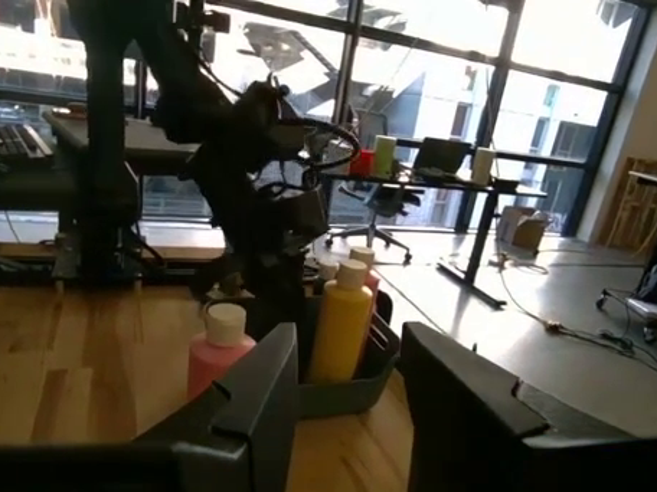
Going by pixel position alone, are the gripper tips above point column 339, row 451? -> Yes.
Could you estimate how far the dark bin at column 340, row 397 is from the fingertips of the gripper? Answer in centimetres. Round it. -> Distance is 39 cm.
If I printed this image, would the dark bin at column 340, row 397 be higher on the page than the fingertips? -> No.
